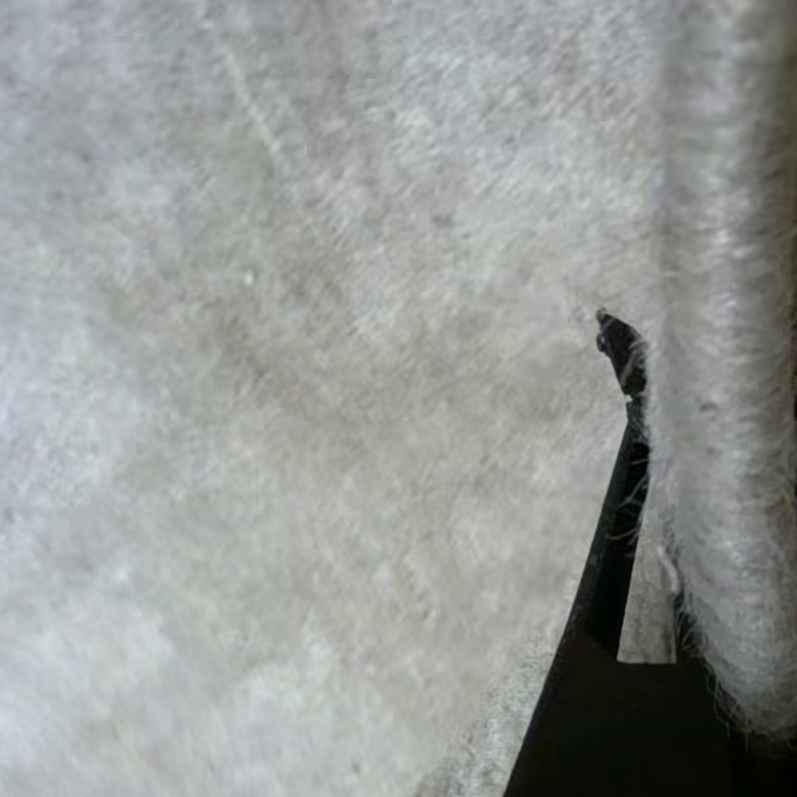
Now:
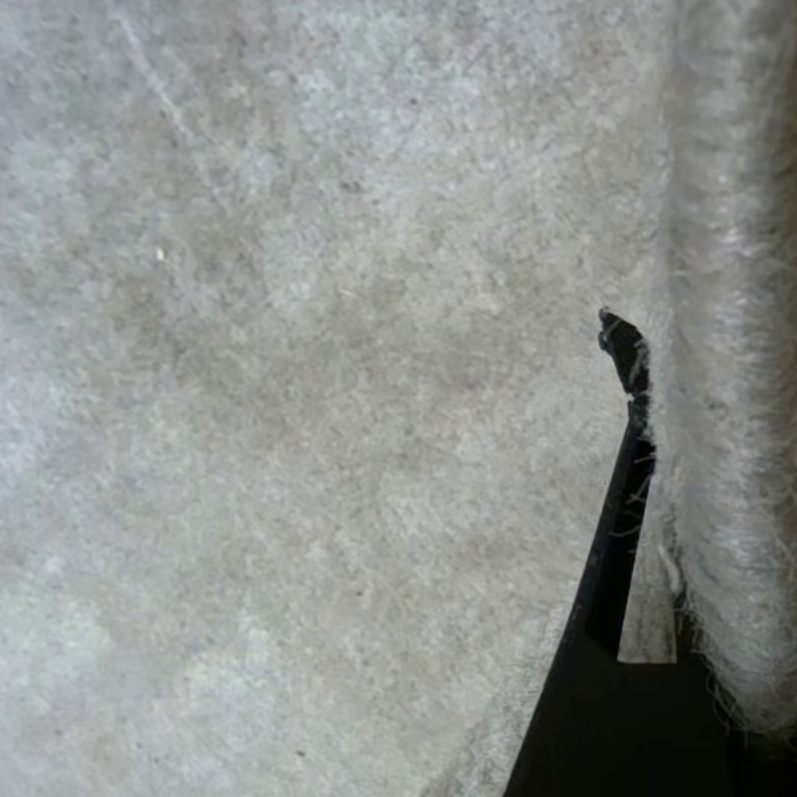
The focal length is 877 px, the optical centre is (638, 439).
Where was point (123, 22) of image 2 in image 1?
[228, 56]
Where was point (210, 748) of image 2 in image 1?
[264, 759]
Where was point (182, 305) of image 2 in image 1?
[266, 328]
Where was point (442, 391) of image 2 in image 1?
[521, 421]
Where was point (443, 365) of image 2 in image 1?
[525, 396]
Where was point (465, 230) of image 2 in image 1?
[554, 265]
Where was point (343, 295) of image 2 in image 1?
[428, 325]
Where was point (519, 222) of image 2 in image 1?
[610, 259]
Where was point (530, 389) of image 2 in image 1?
[610, 422]
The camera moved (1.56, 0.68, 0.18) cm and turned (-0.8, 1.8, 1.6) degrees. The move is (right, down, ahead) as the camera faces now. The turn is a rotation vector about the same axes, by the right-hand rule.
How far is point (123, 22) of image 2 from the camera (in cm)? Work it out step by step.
In image 1: (228, 56)
Lens distortion: small
With the camera's turn undone = (228, 56) rotated by (0.8, -1.8, -1.6) degrees = (180, 47)
Shift in x = 180 - 123 = 57 px
Pixels from centre = 180 - 638 = -458 px
Depth = (focal length * move right - pixels from centre * move ahead) / shift = (877 * 1.56 - (-458) * 0.18) / 57 = (1368.12 - (-82.44)) / 57 = 1450.56 / 57 = 25.4 cm
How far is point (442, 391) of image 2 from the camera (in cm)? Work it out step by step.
In image 1: (521, 421)
Lens distortion: small
With the camera's turn undone = (521, 421) rotated by (0.8, -1.8, -1.6) degrees = (492, 412)
Shift in x = 492 - 442 = 50 px
Pixels from centre = 492 - 638 = -146 px
Depth = (focal length * move right - pixels from centre * move ahead) / shift = (877 * 1.56 - (-146) * 0.18) / 50 = (1368.12 - (-26.28)) / 50 = 1394.4 / 50 = 27.9 cm
